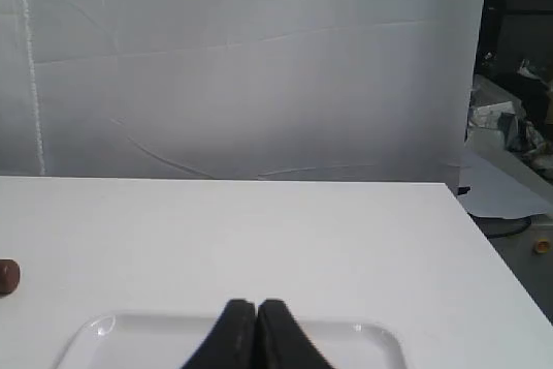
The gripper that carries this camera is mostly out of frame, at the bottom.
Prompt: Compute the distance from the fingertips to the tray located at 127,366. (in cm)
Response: About 29.4 cm

